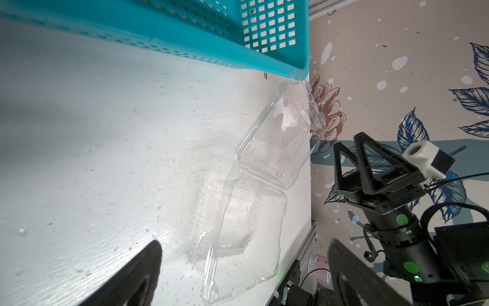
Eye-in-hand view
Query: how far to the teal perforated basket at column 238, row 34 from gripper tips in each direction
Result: Left by 8 millimeters, up by 118 millimeters and forward by 259 millimeters
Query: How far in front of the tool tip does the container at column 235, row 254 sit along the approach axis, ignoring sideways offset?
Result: 123 millimeters
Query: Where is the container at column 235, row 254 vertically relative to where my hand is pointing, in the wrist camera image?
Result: Down by 192 millimeters
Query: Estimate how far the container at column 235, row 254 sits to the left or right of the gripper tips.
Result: Left by 14 millimeters
